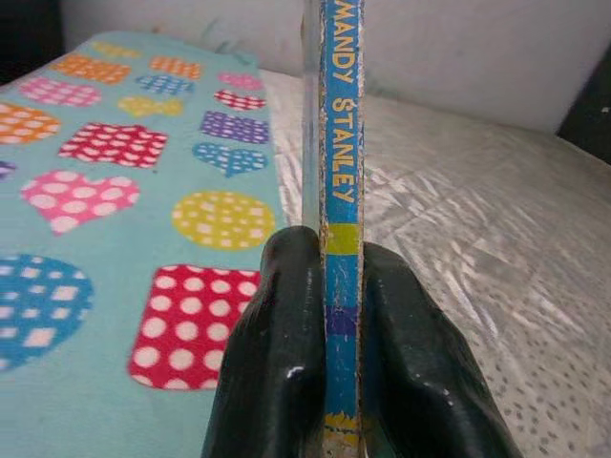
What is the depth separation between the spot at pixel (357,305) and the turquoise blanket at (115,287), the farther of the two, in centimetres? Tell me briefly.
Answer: Close to 29.1 cm.
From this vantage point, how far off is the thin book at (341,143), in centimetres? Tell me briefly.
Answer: Estimated at 7.5 cm.
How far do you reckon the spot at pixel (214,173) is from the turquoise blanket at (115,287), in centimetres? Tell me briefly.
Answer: Around 26.4 cm, point to point.
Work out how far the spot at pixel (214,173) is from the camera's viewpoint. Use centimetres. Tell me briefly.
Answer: Depth: 58.2 cm.
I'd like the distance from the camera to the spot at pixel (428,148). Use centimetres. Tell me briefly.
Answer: Approximately 97.1 cm.
